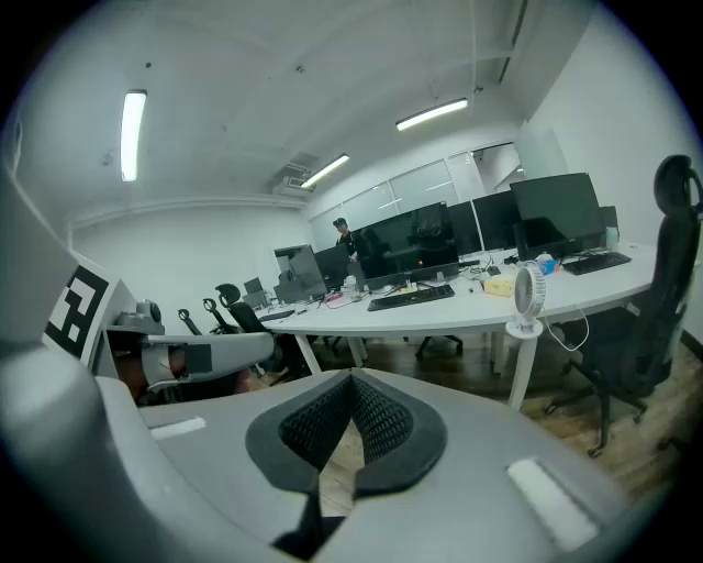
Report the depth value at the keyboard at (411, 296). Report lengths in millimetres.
863 mm from the camera.

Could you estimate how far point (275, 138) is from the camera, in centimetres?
Estimated at 218.3 cm.

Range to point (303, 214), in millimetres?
Its depth is about 4347 mm.

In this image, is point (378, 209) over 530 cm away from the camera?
No

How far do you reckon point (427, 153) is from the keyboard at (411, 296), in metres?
It comes to 3.299 m.

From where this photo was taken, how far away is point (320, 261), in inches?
It's roughly 70.9 in from the lens.

